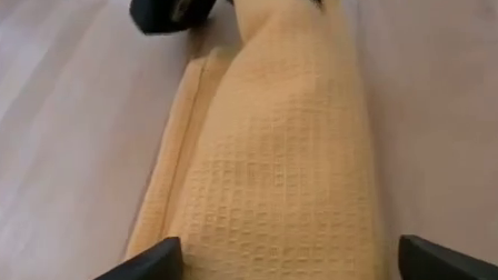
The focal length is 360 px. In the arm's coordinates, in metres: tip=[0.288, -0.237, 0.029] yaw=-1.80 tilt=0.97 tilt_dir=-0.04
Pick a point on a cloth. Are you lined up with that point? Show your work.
Cloth: pixel (260, 193)
Going straight down, the gripper lands at: (292, 265)
Error right in the picture: about -0.009 m
Error up in the picture: about 0.026 m
Picture right, in the arm's axes = (cos(yaw), sin(yaw)) = (cos(-1.80), sin(-1.80)) = (-0.227, -0.974)
Picture up, in the arm's axes = (-sin(yaw), cos(yaw)) = (0.974, -0.227)
Move = error right * picture right + error up * picture up = -0.009 * (-0.227, -0.974) + 0.026 * (0.974, -0.227) = (0.027, 0.003) m
Target = tip + move = (0.288, -0.237) + (0.027, 0.003) = (0.315, -0.234) m
Length of the move = sqrt(0.027^2 + 0.003^2) = 0.027 m
Lined up (within 0.02 m)? 0.027 >= 0.02, so no
